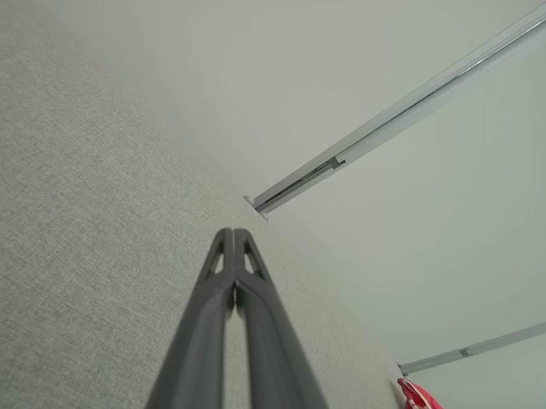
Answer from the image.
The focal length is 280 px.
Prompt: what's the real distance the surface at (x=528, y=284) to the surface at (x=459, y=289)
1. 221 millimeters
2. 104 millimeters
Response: 1.

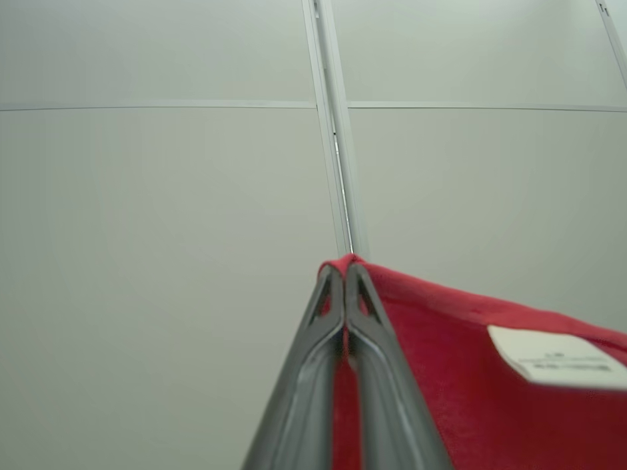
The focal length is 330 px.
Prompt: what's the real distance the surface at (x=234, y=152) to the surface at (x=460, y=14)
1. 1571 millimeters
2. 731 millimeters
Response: 2.

